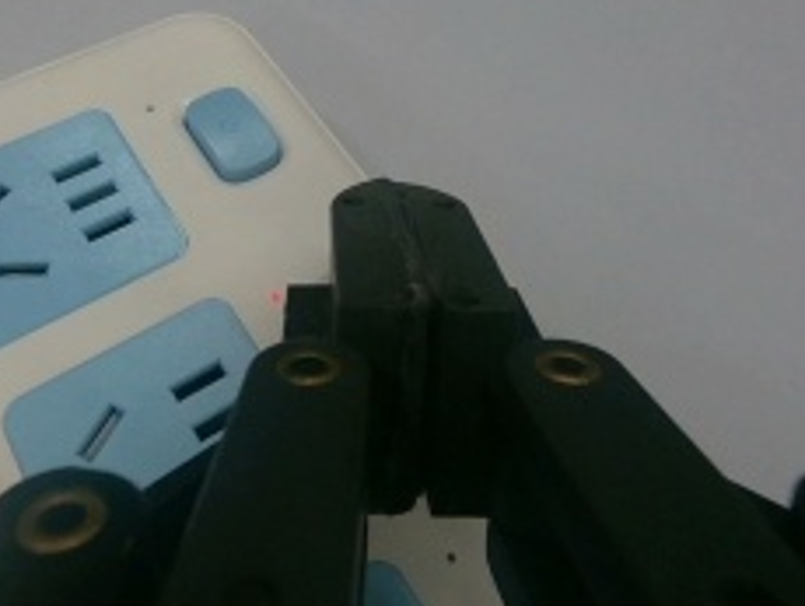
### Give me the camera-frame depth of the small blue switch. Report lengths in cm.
13 cm.

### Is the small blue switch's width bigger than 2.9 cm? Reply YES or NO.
NO.

